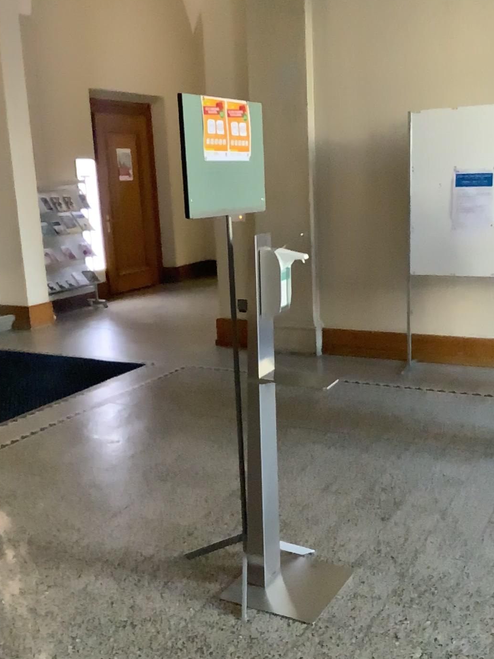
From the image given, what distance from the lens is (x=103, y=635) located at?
8.63 ft

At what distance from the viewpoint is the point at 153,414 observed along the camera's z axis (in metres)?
4.99

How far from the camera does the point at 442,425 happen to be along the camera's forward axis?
455cm

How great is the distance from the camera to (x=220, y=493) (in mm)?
3770

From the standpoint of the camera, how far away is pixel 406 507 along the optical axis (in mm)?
3485

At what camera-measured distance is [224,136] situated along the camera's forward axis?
269 cm

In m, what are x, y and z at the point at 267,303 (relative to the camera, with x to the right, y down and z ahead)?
(0.07, -0.09, 2.64)

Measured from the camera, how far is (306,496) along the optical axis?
363 centimetres

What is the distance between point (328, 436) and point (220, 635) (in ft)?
6.41

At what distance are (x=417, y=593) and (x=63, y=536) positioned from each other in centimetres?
155

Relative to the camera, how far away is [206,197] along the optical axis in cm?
273

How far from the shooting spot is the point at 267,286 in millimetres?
2644

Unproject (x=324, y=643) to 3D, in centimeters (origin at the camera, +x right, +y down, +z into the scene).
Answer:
(26, 104, 253)

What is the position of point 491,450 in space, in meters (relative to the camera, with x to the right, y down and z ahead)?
(1.34, 0.66, 4.13)
